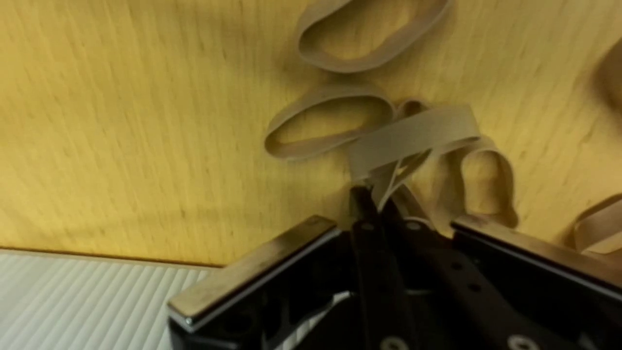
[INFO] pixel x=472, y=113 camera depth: 5.4 inches
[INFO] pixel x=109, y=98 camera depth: 5.8 inches
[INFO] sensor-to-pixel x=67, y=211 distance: 7.4 inches
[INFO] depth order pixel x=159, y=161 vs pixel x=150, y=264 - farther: pixel x=150, y=264
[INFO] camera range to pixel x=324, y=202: 6.9 inches
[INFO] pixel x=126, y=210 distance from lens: 7.3 inches
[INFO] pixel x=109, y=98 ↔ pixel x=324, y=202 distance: 4.1 inches
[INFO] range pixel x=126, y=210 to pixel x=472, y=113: 6.7 inches
